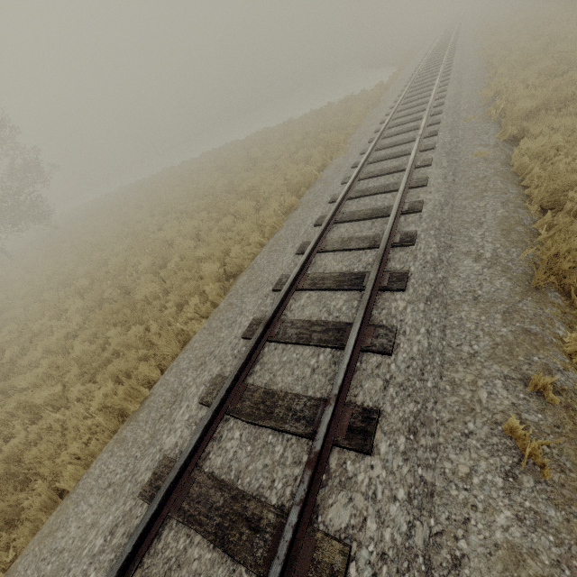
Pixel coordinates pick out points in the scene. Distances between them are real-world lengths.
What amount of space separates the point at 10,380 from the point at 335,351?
8.57 meters

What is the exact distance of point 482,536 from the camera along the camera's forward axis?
230 cm

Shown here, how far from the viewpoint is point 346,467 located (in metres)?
2.89

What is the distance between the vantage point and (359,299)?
184 inches

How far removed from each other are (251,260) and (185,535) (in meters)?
6.35

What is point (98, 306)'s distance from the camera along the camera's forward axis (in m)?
9.75

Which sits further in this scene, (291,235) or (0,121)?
(0,121)

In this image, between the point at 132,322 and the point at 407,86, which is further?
the point at 407,86

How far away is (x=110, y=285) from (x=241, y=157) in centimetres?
1406

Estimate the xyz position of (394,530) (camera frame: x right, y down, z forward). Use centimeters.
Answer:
(89, 204, 243)

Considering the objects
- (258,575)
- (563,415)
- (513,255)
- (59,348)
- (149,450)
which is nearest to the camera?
(258,575)

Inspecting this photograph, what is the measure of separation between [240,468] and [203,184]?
18.1m

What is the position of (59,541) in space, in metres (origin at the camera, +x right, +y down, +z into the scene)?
(-2.81, 3.11, 3.55)

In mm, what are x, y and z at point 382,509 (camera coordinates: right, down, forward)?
(830, 1949, 2541)

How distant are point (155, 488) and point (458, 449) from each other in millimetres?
3370

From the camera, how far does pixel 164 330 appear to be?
653cm

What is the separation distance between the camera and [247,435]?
3559mm

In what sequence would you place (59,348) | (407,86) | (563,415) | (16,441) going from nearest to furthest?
(563,415) → (16,441) → (59,348) → (407,86)

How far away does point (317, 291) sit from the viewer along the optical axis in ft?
17.2

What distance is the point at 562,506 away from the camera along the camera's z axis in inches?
90.4

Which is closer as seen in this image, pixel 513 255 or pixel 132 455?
pixel 132 455
